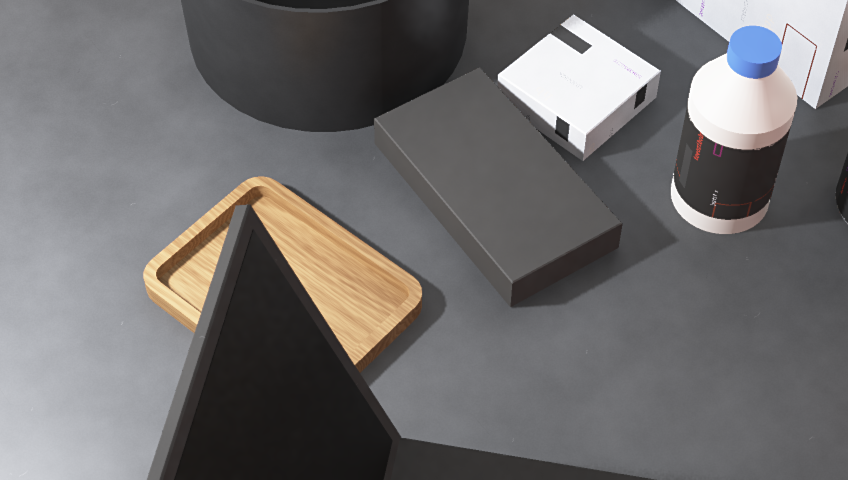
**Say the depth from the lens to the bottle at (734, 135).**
96.4 cm.

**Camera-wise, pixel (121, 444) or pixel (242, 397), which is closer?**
Pixel (242, 397).

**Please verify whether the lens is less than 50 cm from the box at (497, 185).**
Nope.

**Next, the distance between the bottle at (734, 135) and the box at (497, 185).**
15.3 cm.

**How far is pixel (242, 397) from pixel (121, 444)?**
20.7 cm.

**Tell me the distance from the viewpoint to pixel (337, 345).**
86.7 cm.

